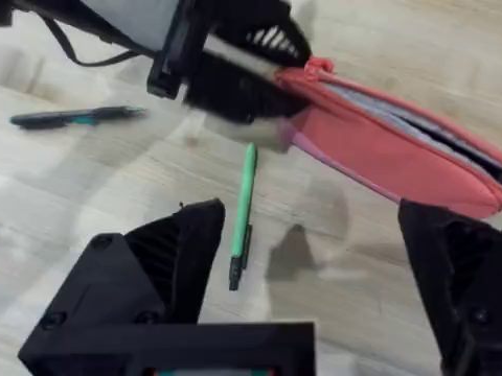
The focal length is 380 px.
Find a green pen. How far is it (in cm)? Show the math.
Position in the image: (243, 228)
Edges: (235, 289), (254, 144)
Size in pixels = √((254 - 235)² + (289 - 144)²) = 146 px
Real size ≈ 14.4 cm
Depth = focal length × real size / size in pixels = 380 × 14.4 / 146 = 37.5 cm
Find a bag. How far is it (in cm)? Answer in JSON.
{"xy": [410, 155], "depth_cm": 30.5}
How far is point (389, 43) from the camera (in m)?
0.41
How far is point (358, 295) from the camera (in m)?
0.36
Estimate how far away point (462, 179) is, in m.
0.30
